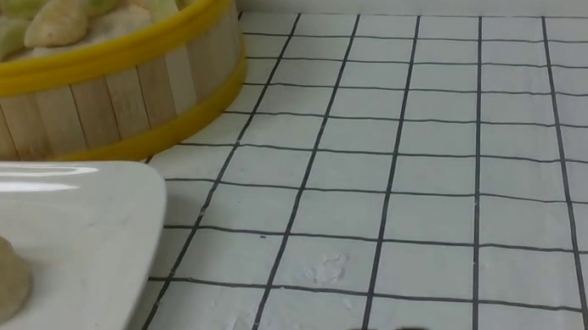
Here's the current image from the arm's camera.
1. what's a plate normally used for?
A plate is normally used for holding or serving food.
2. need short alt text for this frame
Containers on a white surface with dark grid lines
3. Tell me if pixel (65, 188) is farther away than pixel (520, 109).
Nope
4. Does the plate at (82, 225) lie beyond 20 cm of the camera?
Yep
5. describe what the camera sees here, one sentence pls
A round container with yellow rims and wood-look slats holds pale green and tan items next to part of a white plate, on a white surface with a dark grid pattern.
